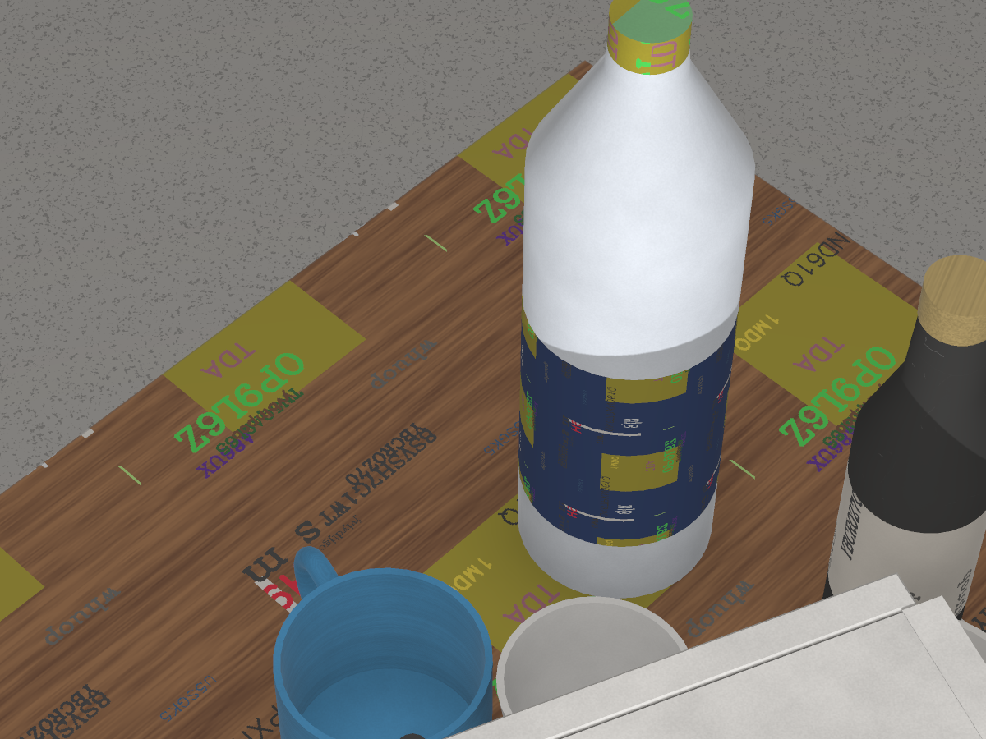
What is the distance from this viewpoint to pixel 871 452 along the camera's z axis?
1.017m

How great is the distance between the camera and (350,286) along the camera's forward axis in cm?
125.8

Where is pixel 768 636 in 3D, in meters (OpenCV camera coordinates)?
(0.088, 0.086, 0.830)

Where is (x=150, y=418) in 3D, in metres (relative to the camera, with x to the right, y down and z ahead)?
(-0.159, 0.023, 1.207)

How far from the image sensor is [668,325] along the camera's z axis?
100.1 centimetres

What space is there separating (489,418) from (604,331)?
0.696 feet

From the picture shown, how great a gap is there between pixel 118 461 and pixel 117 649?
0.102m

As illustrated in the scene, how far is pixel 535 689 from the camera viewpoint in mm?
1061

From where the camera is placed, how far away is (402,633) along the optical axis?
3.593 ft

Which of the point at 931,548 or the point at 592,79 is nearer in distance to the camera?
the point at 592,79

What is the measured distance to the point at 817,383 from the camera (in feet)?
4.010

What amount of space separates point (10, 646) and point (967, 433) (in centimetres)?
42.5

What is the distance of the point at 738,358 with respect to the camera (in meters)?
1.232

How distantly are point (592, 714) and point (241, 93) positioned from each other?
4.865 ft

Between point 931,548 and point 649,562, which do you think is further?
point 649,562

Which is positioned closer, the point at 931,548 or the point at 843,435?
the point at 931,548

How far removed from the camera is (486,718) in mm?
1046

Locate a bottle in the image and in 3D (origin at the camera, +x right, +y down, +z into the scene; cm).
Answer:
(629, 310), at (5.2, -2.2, 99.2)
